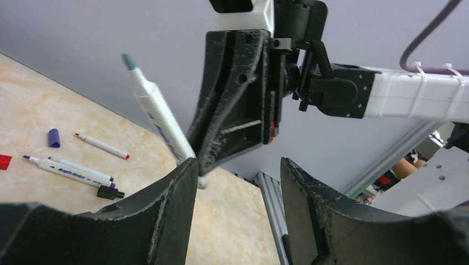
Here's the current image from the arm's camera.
Question: Suppose each object is pasted where the other one was. Is the black cap @ (108, 192) now to the right or left of the red cap @ (5, 158)?
Answer: Left.

Question: Scanning the image from right to left, is the black cap @ (108, 192) passed before the red cap @ (5, 158)?
Answer: Yes.

